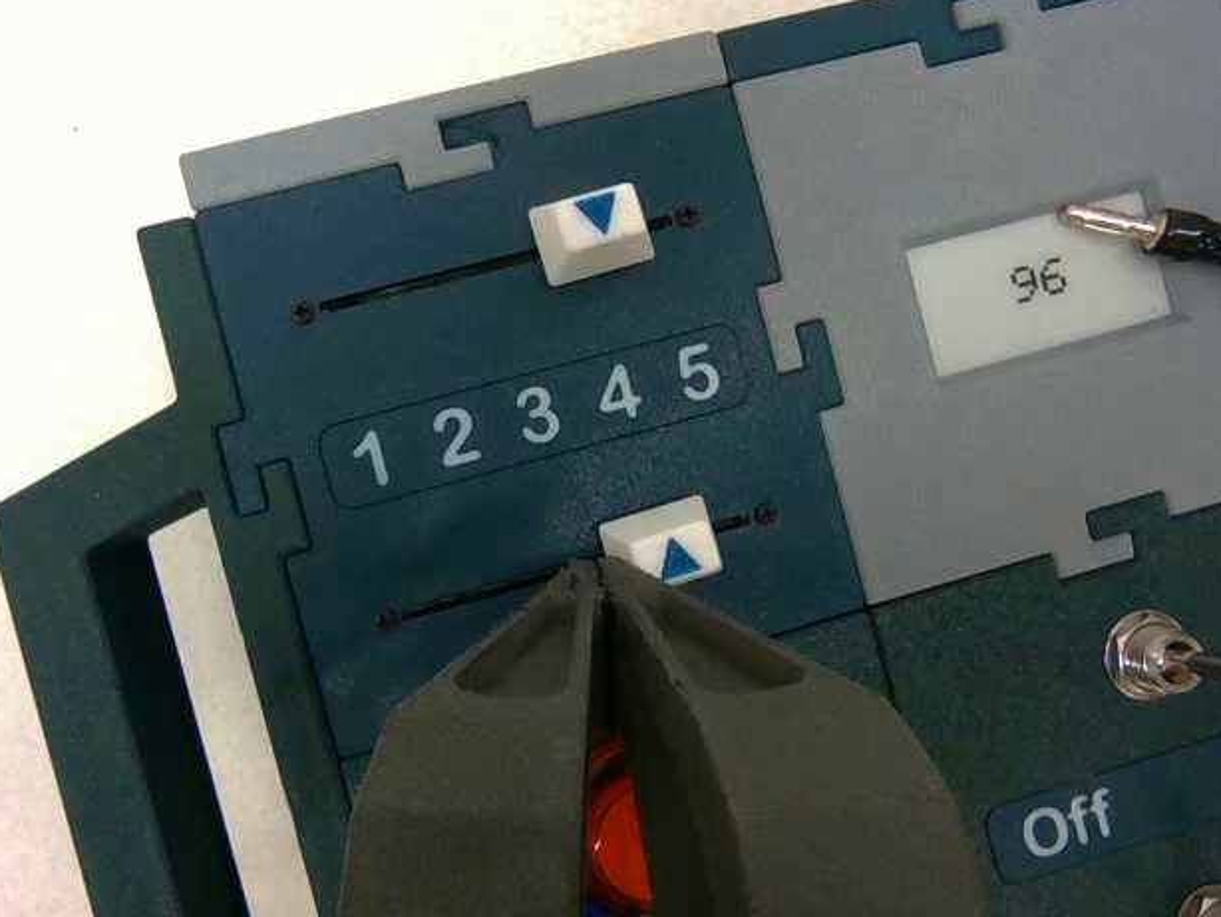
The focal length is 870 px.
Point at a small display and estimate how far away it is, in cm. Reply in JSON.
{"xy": [1027, 285], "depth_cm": 16.2}
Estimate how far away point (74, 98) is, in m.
0.23
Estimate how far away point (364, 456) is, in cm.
15.1
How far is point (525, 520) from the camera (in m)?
0.15
